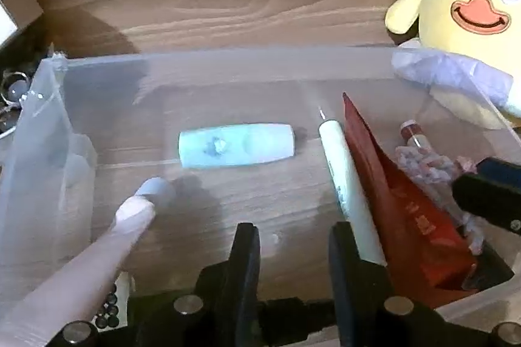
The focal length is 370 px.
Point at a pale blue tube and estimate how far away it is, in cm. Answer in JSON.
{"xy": [235, 146], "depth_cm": 22.6}
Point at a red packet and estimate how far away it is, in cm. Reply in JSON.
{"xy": [407, 210], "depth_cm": 16.9}
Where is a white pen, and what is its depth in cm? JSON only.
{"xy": [350, 185], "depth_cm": 21.4}
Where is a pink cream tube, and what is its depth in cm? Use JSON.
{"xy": [79, 276], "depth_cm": 11.2}
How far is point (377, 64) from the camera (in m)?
0.235
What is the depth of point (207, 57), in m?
0.194
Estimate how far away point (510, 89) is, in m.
0.217
